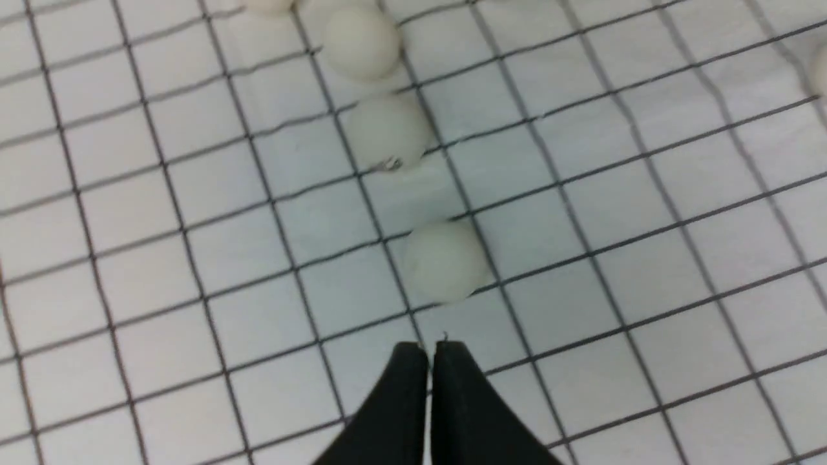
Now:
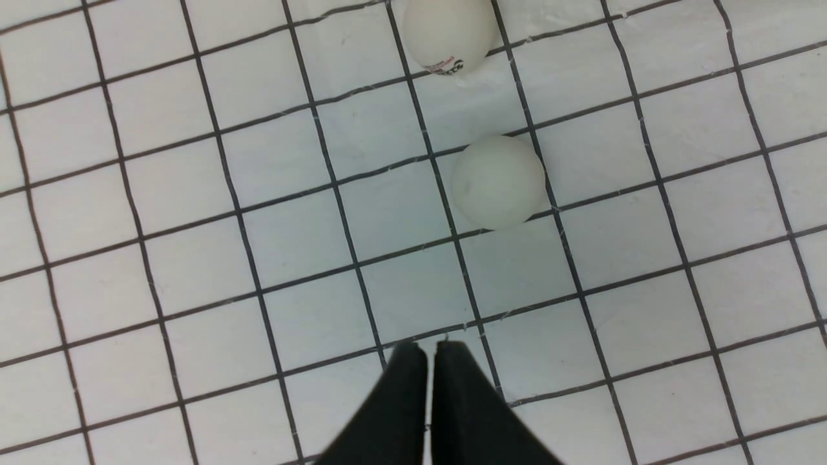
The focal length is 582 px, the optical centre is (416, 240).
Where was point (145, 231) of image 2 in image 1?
[114, 320]
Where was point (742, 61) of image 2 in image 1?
[648, 149]
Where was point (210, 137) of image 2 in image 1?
[177, 234]
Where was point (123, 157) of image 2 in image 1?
[93, 256]
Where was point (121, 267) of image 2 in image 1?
[92, 354]
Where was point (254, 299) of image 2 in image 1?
[221, 379]
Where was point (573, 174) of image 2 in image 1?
[512, 251]
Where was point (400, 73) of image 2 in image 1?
[349, 172]
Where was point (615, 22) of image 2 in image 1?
[534, 122]
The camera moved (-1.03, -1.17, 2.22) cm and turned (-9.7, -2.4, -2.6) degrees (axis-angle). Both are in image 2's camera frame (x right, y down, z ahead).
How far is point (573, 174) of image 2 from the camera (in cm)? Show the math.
Same point in image 1: (512, 251)
Lens distortion: small
With the camera's turn undone = (512, 251) rotated by (9.7, 2.4, 2.6) degrees = (540, 157)
Parallax in x = 540 − 573 = -33 px
Pixels from centre = 540 − 416 = 124 px
Depth = (focal length × move right − pixels from centre × move ahead) ÷ parallax = (582 × (-1.03) − 124 × 2.22) ÷ (-33) = (-599.46 − 275.28) ÷ (-33) = -874.74 ÷ (-33) = 26.5 cm
